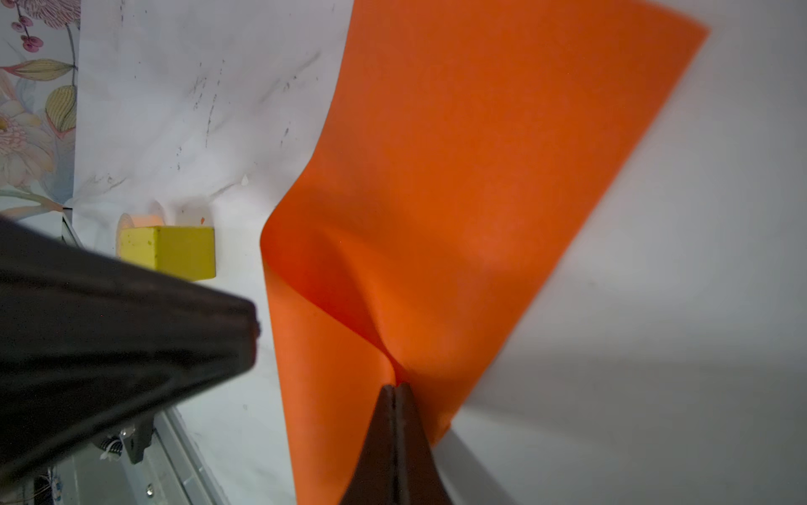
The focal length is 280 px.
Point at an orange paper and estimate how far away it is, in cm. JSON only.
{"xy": [480, 175], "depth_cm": 7.6}
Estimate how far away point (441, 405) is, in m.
0.089
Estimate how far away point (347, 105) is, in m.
0.106
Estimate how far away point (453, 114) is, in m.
0.078
